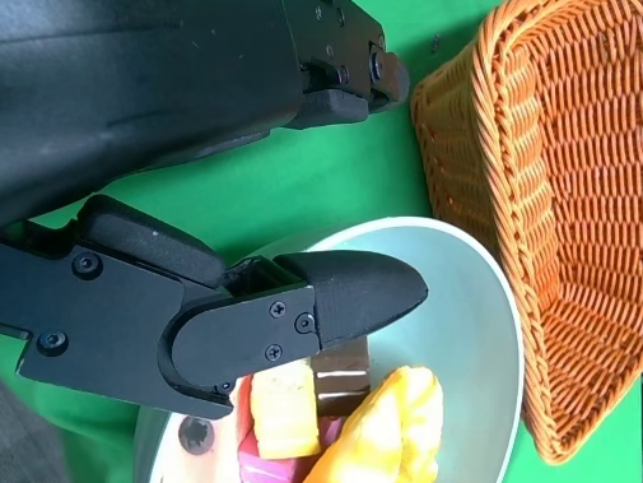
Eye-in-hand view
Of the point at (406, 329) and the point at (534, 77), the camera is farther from the point at (534, 77).
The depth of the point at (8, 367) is 21.0 cm.
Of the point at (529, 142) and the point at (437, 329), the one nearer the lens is the point at (437, 329).
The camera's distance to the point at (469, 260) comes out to 23.6 cm.
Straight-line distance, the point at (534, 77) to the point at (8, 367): 37.3 cm.
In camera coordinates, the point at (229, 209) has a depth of 25.6 cm.
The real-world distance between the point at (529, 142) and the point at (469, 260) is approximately 18.4 cm.
